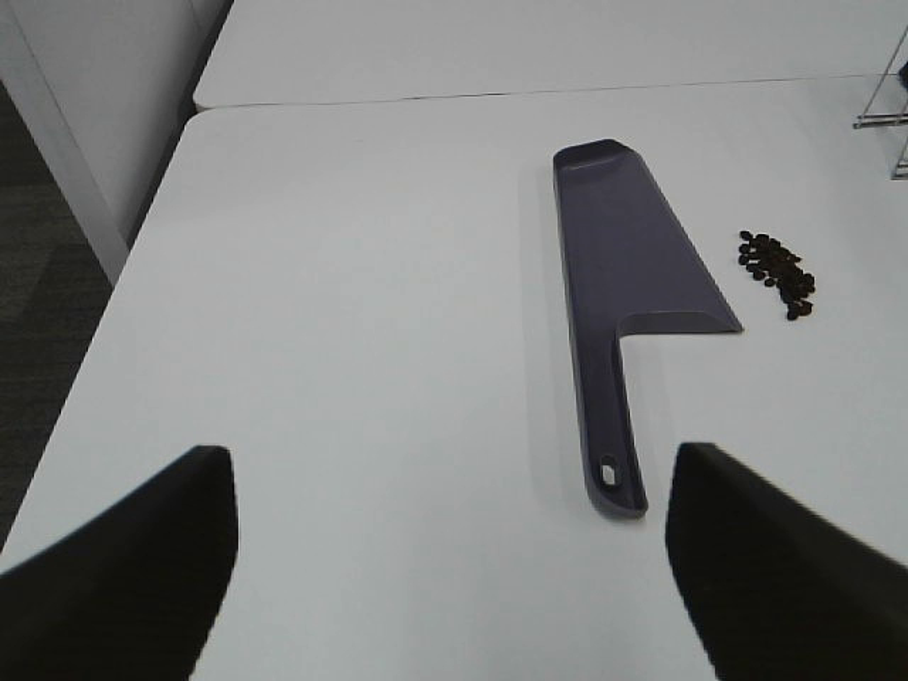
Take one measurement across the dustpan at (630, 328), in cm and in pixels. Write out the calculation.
Actual size ~ 11.9 cm
Endpoints: (568, 334), (737, 318)
Size in the image = sqrt((737 - 568)**2 + (334 - 318)**2) = 170 px
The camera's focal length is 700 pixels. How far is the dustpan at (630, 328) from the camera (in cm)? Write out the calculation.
Depth = focal length * actual size / size in the image = 700 * 11.9 / 170 = 49.0 cm
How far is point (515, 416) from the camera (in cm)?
43.9
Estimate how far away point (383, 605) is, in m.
0.36
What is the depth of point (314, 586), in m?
0.37
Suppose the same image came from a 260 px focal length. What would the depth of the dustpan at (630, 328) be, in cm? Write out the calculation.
Depth = focal length * actual size / size in the image = 260 * 11.9 / 170 = 18.2 cm
